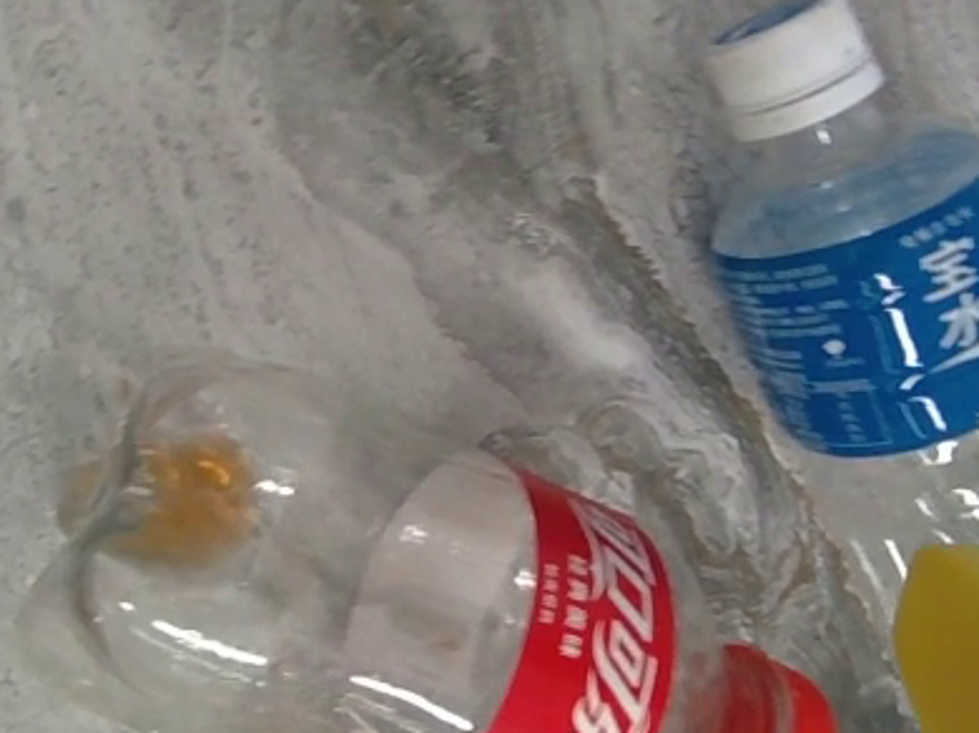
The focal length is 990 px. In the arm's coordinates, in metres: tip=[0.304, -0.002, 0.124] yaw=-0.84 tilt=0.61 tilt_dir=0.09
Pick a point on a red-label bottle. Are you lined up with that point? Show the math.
Red-label bottle: pixel (505, 656)
Spot straight below the gripper: (191, 425)
Gap right in the image ≈ 0.038 m
Gap up in the image ≈ -0.029 m
Image right, in the arm's axes = (cos(yaw), sin(yaw)) = (cos(-0.84), sin(-0.84)) = (0.667, -0.745)
Image up, in the arm's axes = (-sin(yaw), cos(yaw)) = (0.745, 0.667)
Move = gap right × image right + gap up × image up = 0.038 × (0.667, -0.745) + (-0.029) × (0.745, 0.667) = (0.004, -0.048) m
Target = tip + move = (0.304, -0.002) + (0.004, -0.048) = (0.308, -0.050) m
Distance to move = √(0.004² + (-0.048)²) = 0.048 m
Lined up (within 0.02 m)? 0.048 ≥ 0.02, so no
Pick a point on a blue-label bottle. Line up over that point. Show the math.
Blue-label bottle: pixel (894, 304)
Spot straight below the gripper: (191, 425)
Gap right in the image ≈ 0.123 m
Gap up in the image ≈ 0.024 m
Image right, in the arm's axes = (cos(yaw), sin(yaw)) = (cos(-0.84), sin(-0.84)) = (0.667, -0.745)
Image up, in the arm's axes = (-sin(yaw), cos(yaw)) = (0.745, 0.667)
Move = gap right × image right + gap up × image up = 0.123 × (0.667, -0.745) + 0.024 × (0.745, 0.667) = (0.100, -0.076) m
Target = tip + move = (0.304, -0.002) + (0.100, -0.076) = (0.404, -0.078) m
Distance to move = √(0.100² + (-0.076)²) = 0.126 m
Lined up to begin with (within 0.02 m)? 0.126 ≥ 0.02, so no
